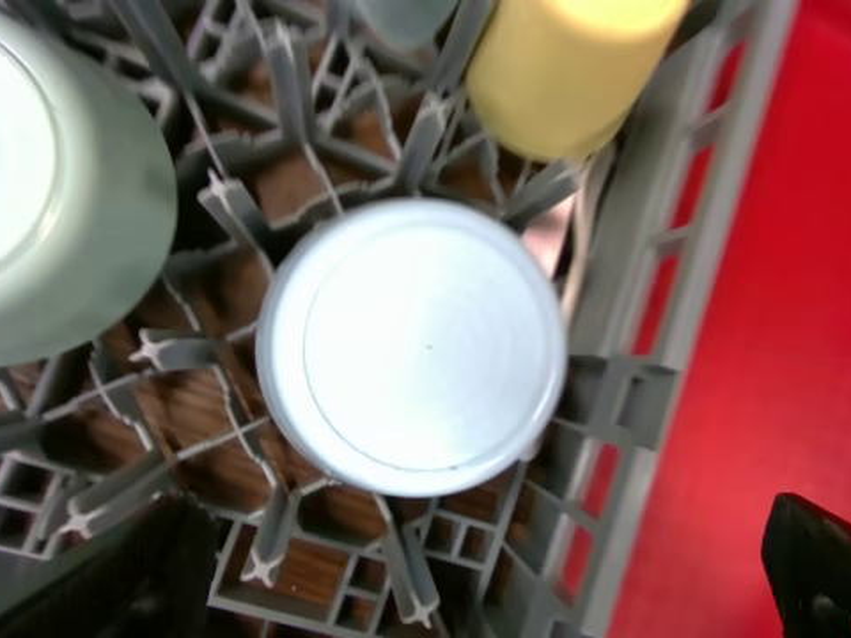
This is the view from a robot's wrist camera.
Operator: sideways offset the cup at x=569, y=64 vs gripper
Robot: 1.1 inches to the right
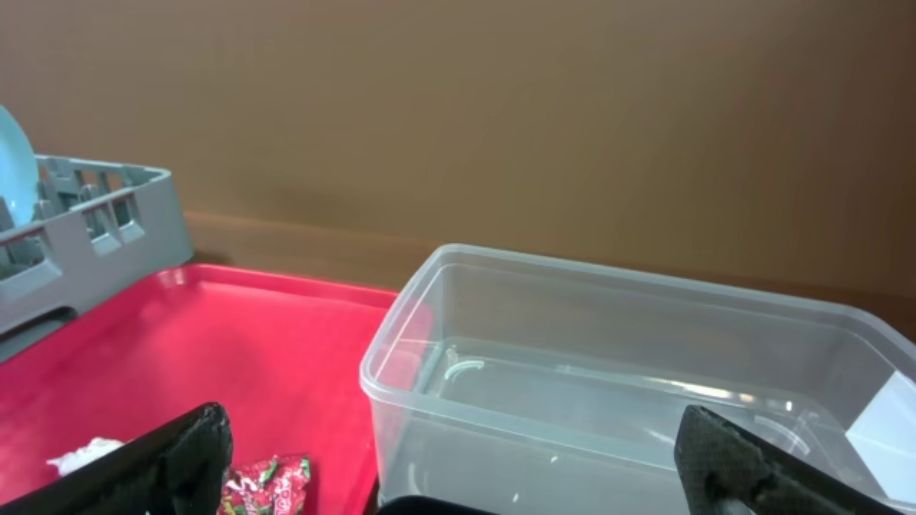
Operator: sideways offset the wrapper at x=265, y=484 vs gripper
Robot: 4.5 inches to the left
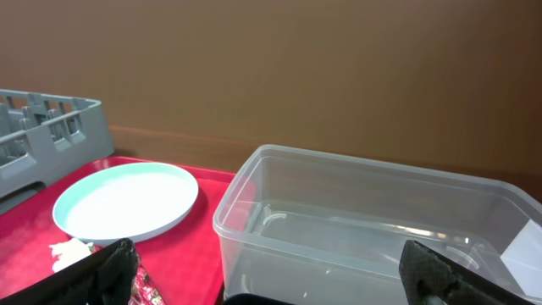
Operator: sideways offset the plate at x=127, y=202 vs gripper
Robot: 8.1 inches to the left
